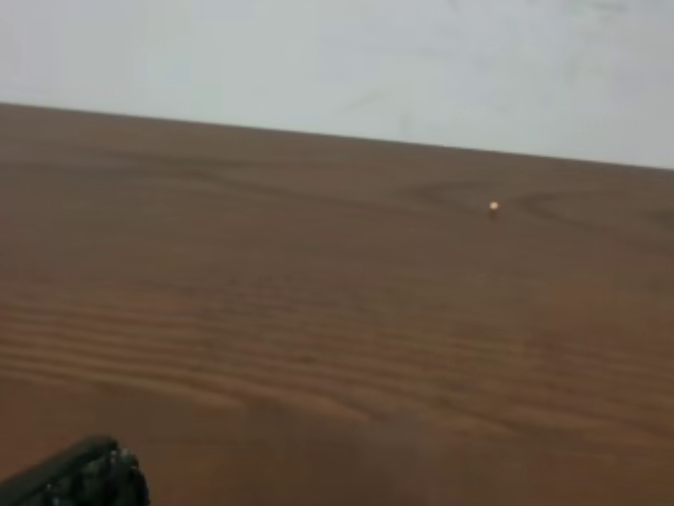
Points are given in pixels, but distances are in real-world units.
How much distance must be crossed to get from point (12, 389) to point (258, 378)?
11.3 cm

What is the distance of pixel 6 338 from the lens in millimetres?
366

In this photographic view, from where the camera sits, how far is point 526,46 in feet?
1.76

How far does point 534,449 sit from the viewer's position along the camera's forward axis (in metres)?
0.29

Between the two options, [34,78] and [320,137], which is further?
[34,78]

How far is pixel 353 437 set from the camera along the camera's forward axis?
0.989 feet

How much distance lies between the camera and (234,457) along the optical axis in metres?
0.29

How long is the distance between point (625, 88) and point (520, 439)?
0.38 m

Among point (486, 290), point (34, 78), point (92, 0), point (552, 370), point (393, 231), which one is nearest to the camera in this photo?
point (552, 370)

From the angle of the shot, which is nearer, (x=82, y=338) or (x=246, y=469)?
(x=246, y=469)

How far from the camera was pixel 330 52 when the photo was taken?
1.885 feet

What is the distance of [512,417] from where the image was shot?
30.8 centimetres

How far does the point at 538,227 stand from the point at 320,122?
242 mm

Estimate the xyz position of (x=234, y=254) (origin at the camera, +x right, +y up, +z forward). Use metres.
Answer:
(-0.064, -0.001, 0.435)

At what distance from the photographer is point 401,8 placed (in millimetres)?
542

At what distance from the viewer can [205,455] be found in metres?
0.30

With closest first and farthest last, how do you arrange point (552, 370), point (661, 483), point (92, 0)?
point (661, 483) → point (552, 370) → point (92, 0)

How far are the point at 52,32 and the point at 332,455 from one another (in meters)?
0.50

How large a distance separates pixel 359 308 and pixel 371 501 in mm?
133

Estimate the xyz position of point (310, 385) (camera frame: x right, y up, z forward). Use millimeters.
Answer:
(-12, -67, 331)

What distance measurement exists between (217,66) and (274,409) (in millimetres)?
382

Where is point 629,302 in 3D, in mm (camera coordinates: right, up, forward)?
(186, -32, 387)
